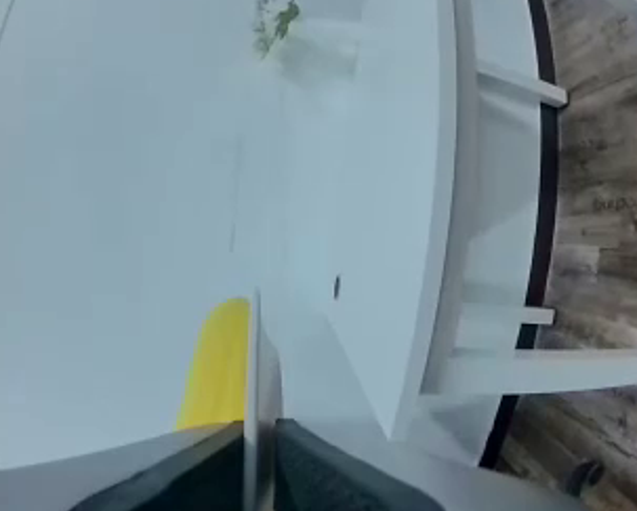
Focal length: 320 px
* **the point at (528,276) camera distance:** 1125 millimetres
* **the point at (165,47) range from camera:** 916 millimetres
* **line length the point at (429,289) to the point at (526,324):** 1050 millimetres
